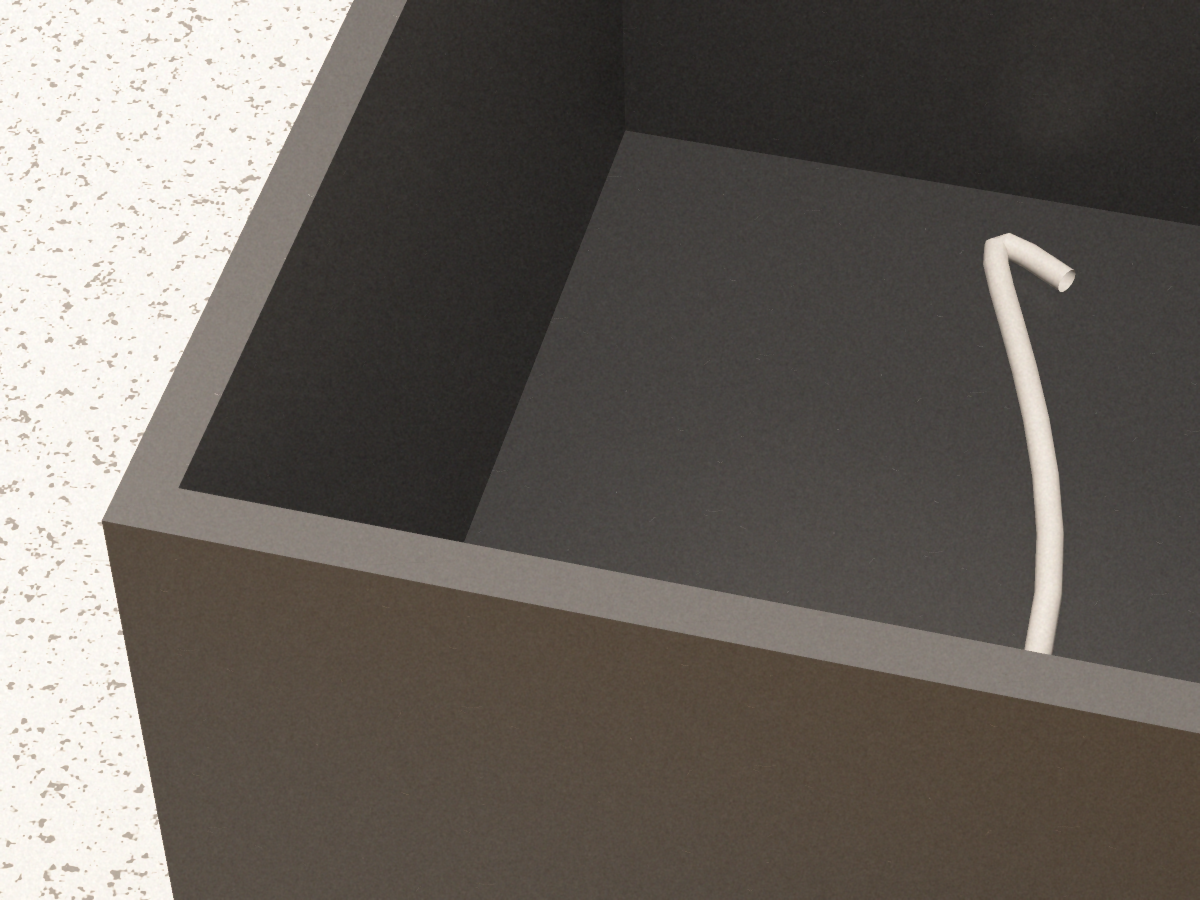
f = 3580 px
> Where along the depth axis is the spot at pixel x=908, y=435, counting from the camera? (in inches) Number only.
32.8
> Give me the range from the camera to the spot at pixel x=546, y=473. (in inches) Number only.
32.6
> What margin of depth does the spot at pixel x=852, y=75 have over the spot at pixel x=493, y=598? (in inches) Number only.
11.3
